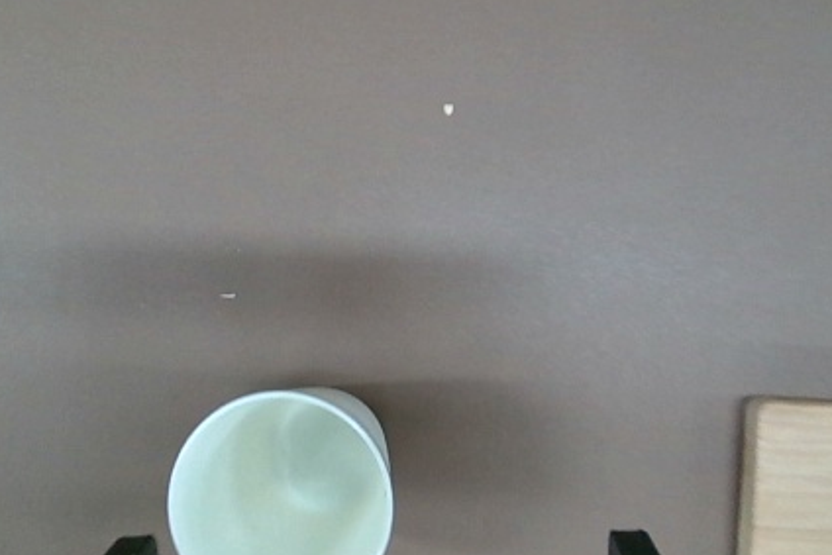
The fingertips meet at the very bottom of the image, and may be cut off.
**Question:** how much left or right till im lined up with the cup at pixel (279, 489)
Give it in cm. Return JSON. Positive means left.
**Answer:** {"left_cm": 5.4}

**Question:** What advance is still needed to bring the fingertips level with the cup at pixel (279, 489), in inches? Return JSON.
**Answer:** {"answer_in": 6.2}

